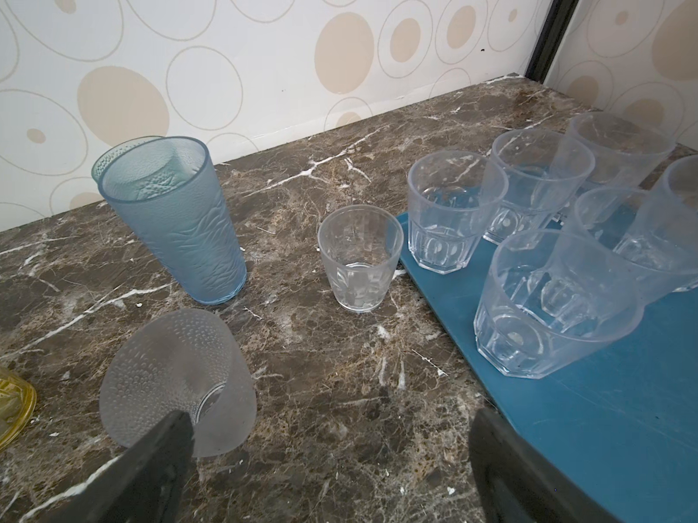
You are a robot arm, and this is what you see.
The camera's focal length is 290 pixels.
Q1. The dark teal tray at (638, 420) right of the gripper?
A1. Yep.

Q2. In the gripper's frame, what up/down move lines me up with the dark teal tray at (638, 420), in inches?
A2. The gripper should go 4.3 in down.

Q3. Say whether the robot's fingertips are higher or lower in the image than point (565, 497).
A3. The robot's fingertips are higher in the image.

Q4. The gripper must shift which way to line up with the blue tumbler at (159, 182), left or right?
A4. Looks like left.

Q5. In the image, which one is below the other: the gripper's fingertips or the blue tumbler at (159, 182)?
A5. In the image, the gripper's fingertips are below the blue tumbler at (159, 182).

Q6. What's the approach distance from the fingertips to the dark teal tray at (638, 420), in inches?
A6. The dark teal tray at (638, 420): 3.2 in.

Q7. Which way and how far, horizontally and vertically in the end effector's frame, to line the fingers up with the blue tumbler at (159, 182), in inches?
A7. Move the gripper 5.9 in left and 1.1 in up.

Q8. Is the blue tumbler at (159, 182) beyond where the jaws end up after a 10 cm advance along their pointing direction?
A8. Yep.

